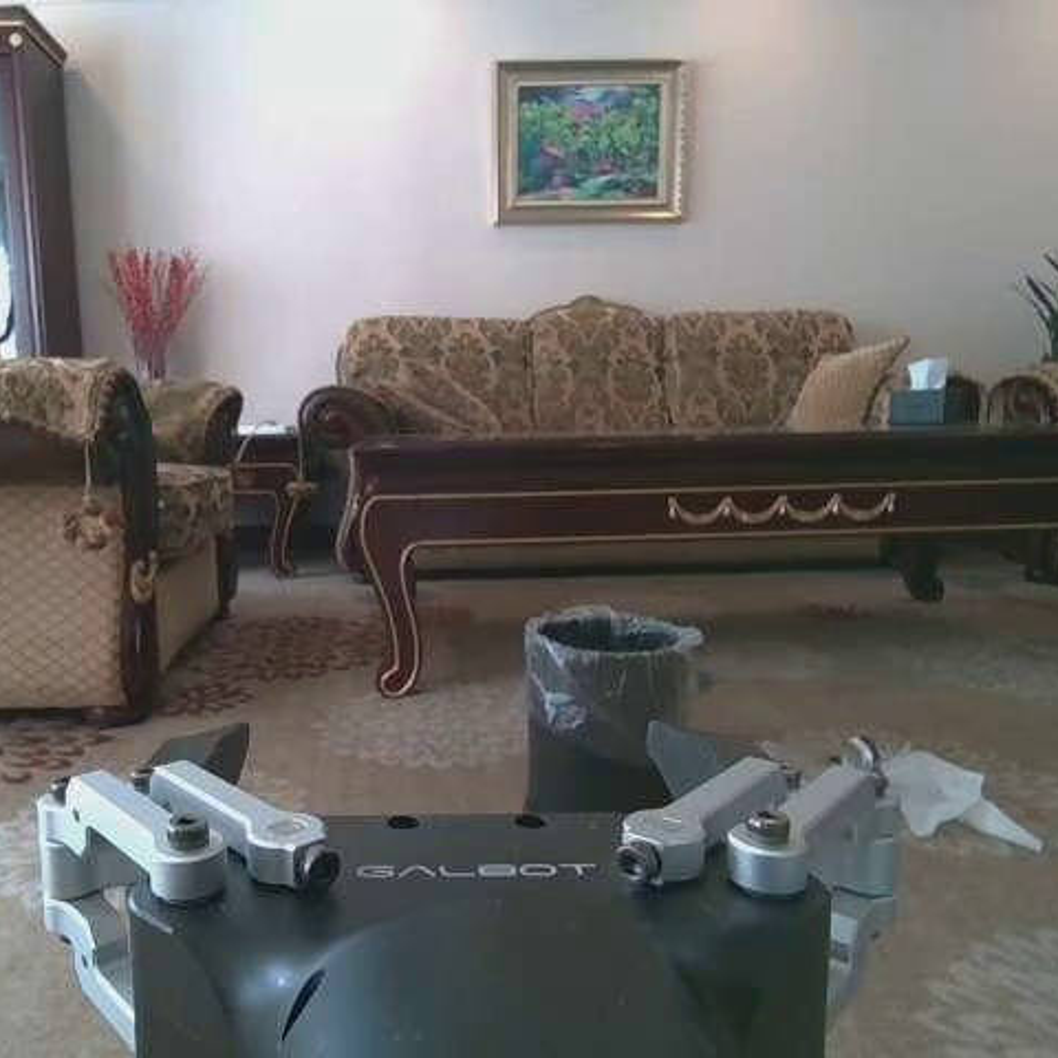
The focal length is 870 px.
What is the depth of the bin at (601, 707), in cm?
110.7
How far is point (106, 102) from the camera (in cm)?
356.8
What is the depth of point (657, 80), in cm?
356.1
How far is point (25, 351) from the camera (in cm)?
329.0
